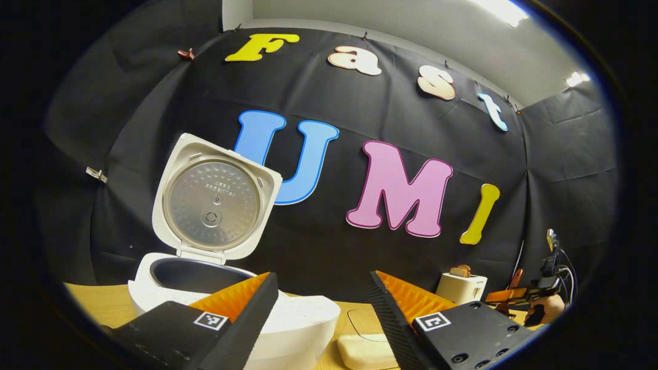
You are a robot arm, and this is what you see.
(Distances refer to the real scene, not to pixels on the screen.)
distance between the spot at pixel (264, 262) and the spot at pixel (310, 290) ... 0.186 m
spatial distance the spot at pixel (453, 292) to the spot at pixel (227, 70) ... 1.384 m
farther from camera (the spot at pixel (310, 290) vs the spot at pixel (227, 70)) ... the spot at pixel (227, 70)
